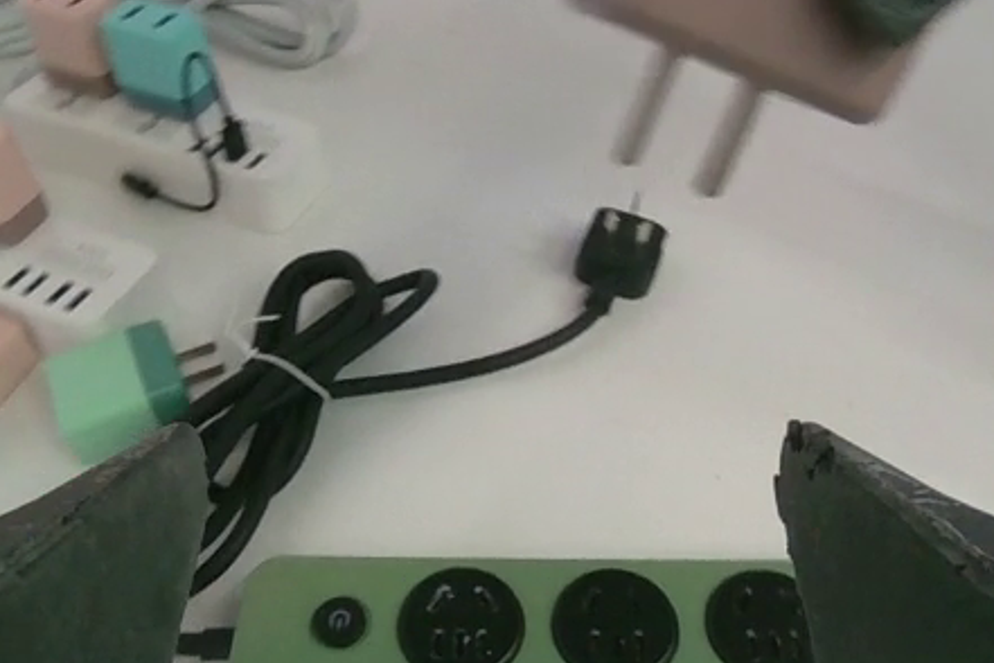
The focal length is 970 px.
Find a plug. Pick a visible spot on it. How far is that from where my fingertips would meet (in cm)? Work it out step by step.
Where the fingertips would meet: at (490, 448), depth ≈ 14.9 cm
Plug: at (618, 260), depth ≈ 40.6 cm
Forward = object depth - fingertip depth = 40.6 - 14.9 = 25.7 cm
Right of the fingertips ≈ 5.1 cm
Down from the fingertips ≈ -4.8 cm
Distance = √(forward² + right² + down²) = √(25.7² + 5.1² + (-4.8)²) = 26.6 cm
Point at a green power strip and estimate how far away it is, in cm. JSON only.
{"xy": [492, 650], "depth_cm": 27.5}
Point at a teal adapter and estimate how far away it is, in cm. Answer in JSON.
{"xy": [161, 64], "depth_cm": 43.9}
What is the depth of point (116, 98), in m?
0.473
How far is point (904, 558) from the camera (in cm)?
10.3
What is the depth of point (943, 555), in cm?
9.4
